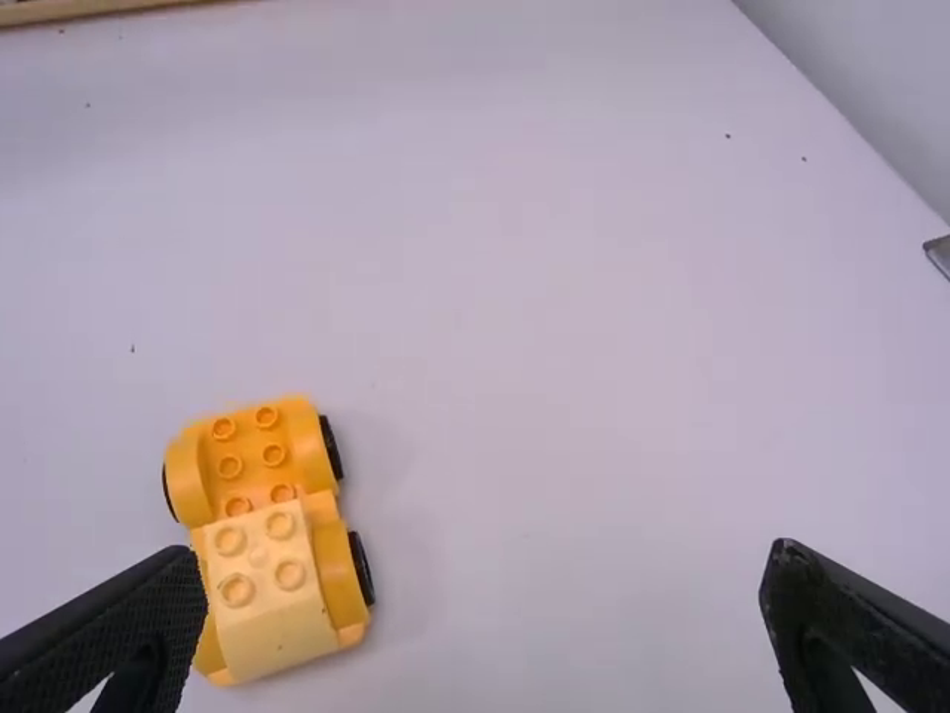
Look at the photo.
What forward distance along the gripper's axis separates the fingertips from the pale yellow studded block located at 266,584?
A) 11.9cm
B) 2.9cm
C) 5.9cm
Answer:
C)
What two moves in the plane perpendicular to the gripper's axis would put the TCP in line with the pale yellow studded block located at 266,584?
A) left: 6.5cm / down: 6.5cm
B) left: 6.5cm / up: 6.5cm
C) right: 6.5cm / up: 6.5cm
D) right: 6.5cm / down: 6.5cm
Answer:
A)
